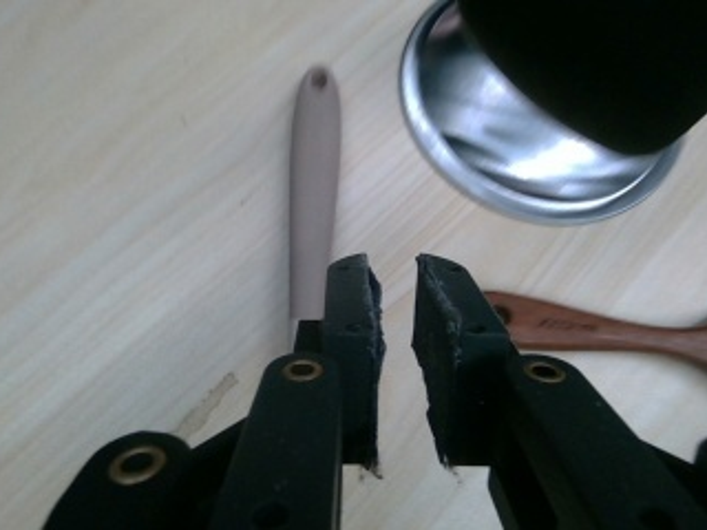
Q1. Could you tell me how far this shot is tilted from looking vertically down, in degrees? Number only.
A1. 14

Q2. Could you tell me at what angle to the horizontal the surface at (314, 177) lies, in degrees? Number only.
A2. 10

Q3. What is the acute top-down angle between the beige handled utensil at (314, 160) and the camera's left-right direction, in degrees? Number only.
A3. 90

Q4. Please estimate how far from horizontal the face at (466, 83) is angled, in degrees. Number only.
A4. 4

